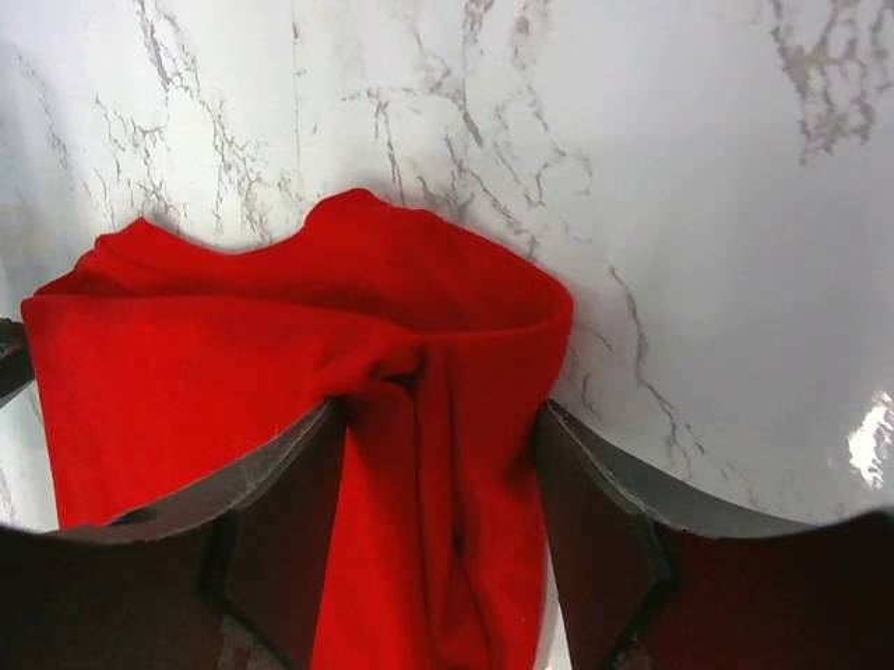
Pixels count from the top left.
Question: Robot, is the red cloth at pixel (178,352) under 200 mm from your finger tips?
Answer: yes

